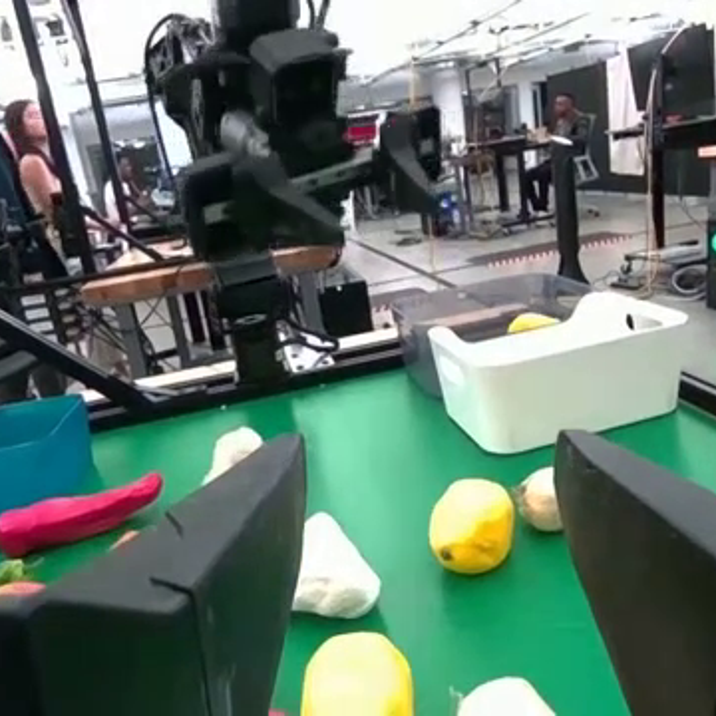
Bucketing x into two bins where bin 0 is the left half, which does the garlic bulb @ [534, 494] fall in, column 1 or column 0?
column 1
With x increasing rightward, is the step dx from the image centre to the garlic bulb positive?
yes
